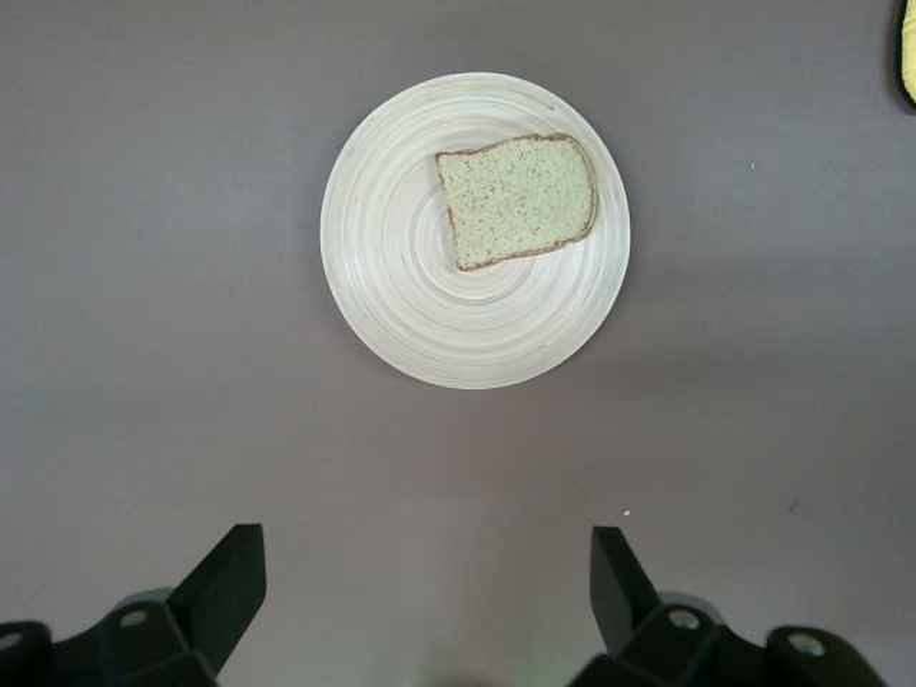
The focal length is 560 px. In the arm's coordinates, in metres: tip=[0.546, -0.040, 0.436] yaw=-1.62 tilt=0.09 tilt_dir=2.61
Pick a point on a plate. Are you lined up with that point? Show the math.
Plate: pixel (488, 328)
Where the gripper would land: (470, 340)
Error right in the image ≈ 0.018 m
Error up in the image ≈ 0.012 m
Image right, in the arm's axes = (cos(yaw), sin(yaw)) = (cos(-1.62), sin(-1.62)) = (-0.049, -0.999)
Image up, in the arm's axes = (-sin(yaw), cos(yaw)) = (0.999, -0.049)
Move = error right · image right + error up · image up = 0.018 · (-0.049, -0.999) + 0.012 · (0.999, -0.049) = (0.011, -0.019) m
Target = tip + move = (0.546, -0.040) + (0.011, -0.019) = (0.557, -0.059) m
Distance to move = √(0.011² + (-0.019)²) = 0.022 m
Lined up (within 0.02 m)? 0.022 ≥ 0.02, so no
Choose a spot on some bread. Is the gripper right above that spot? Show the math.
Bread: pixel (520, 193)
Where the gripper would land: (470, 340)
Error right in the image ≈ 0.051 m
Error up in the image ≈ 0.145 m
Image right, in the arm's axes = (cos(yaw), sin(yaw)) = (cos(-1.62), sin(-1.62)) = (-0.049, -0.999)
Image up, in the arm's axes = (-sin(yaw), cos(yaw)) = (0.999, -0.049)
Move = error right · image right + error up · image up = 0.051 · (-0.049, -0.999) + 0.145 · (0.999, -0.049) = (0.142, -0.058) m
Target = tip + move = (0.546, -0.040) + (0.142, -0.058) = (0.688, -0.098) m
Distance to move = √(0.142² + (-0.058)²) = 0.153 m
Lined up (within 0.02 m)? 0.153 ≥ 0.02, so no
